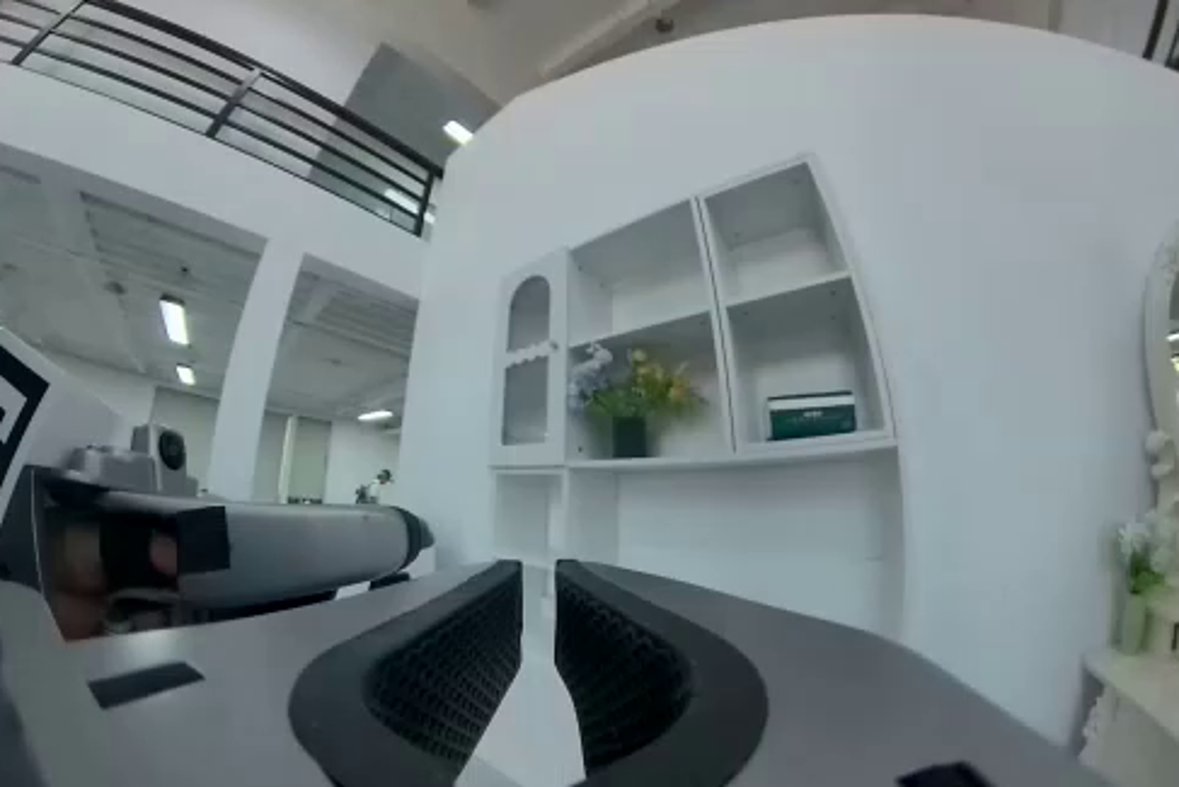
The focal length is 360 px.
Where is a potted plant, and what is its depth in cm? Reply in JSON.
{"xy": [637, 393], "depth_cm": 91.2}
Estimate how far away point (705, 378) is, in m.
0.955
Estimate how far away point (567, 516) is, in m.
0.874
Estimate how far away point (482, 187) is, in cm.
223.3
